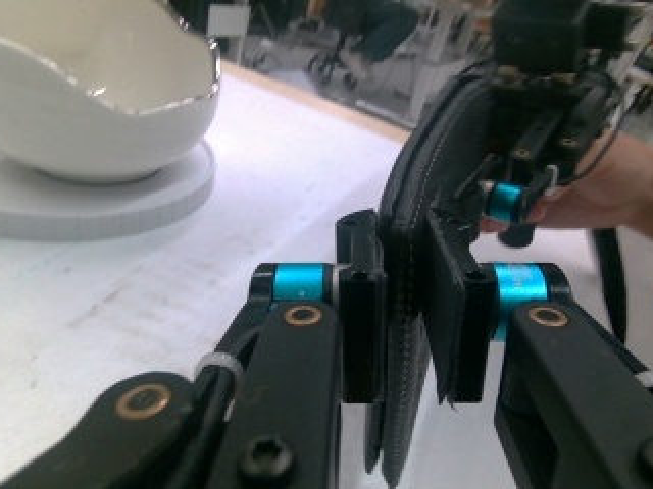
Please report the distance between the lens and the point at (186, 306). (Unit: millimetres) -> 217 millimetres
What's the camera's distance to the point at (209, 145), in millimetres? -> 334 millimetres
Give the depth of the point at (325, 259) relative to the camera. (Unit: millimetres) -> 275 millimetres
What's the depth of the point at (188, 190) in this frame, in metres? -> 0.279 metres
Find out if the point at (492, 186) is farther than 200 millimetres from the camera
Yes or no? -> No
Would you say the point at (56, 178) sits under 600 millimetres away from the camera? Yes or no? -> Yes
